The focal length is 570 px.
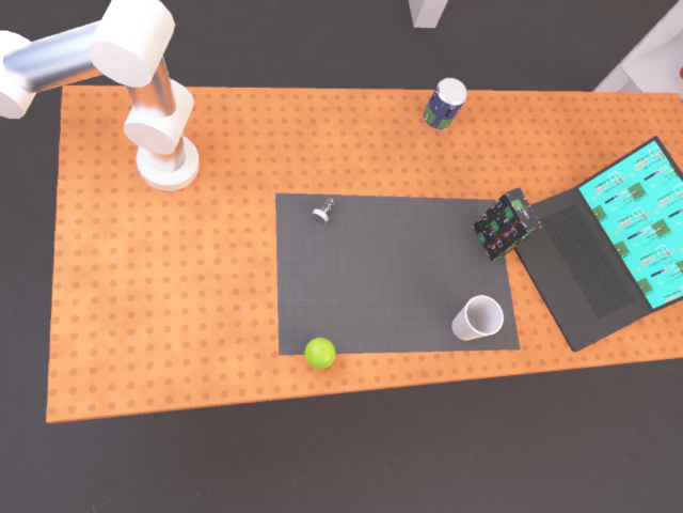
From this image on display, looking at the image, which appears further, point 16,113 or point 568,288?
point 568,288

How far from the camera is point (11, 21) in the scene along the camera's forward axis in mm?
2060

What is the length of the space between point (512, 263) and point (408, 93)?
49.4 cm

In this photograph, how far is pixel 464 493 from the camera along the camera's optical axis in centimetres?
177.4

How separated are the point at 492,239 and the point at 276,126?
556 millimetres

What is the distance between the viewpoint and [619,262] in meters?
1.357

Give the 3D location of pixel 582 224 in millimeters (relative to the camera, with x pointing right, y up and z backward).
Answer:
(577, 76, -1374)

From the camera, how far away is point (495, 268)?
1.303m

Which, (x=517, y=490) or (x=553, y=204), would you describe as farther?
(x=517, y=490)

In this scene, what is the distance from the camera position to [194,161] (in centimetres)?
122.0

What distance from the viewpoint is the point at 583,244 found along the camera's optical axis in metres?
1.355

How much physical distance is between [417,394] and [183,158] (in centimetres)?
109.4

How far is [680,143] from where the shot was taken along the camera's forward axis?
154.1 cm

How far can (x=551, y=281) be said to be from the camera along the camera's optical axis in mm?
1304

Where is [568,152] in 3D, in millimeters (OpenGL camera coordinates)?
(578, 265, -1460)

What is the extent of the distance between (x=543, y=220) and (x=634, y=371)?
1002mm

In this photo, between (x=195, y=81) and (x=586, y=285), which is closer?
(x=586, y=285)
